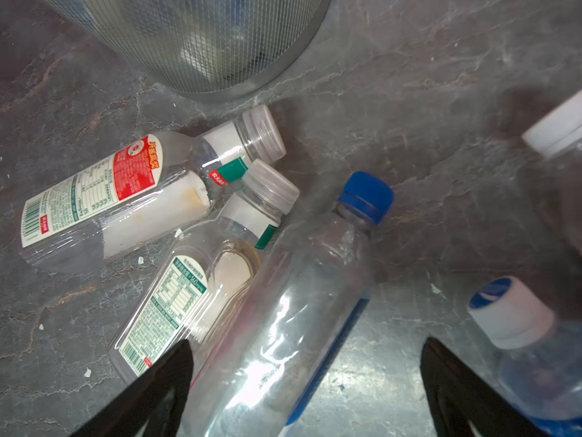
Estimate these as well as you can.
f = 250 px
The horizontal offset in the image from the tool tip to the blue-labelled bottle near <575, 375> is 0.120 meters right.
